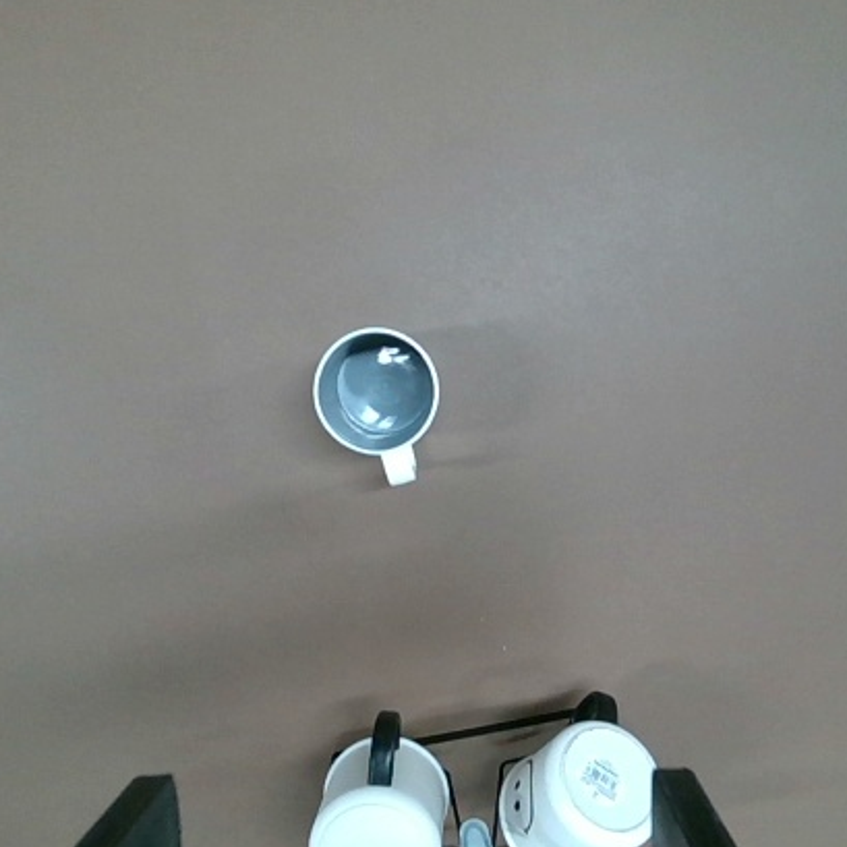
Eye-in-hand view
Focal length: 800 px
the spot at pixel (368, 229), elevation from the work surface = 0.000 meters
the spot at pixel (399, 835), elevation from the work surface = 0.163 meters
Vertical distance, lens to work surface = 0.624 meters
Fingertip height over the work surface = 0.472 meters
